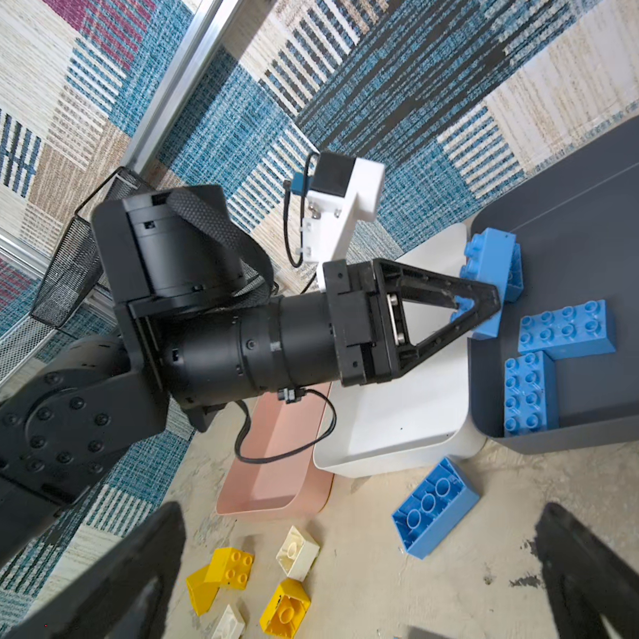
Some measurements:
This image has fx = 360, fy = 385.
After spinning the image half a turn, is the dark grey tray at (632, 224) on the right-hand side?
no
Which side edge of the image is the blue lego at (444, 498) not close to, right or left?
left
Want the dark grey tray at (632, 224) closer to the image centre? Push it from which side, left or right?
right
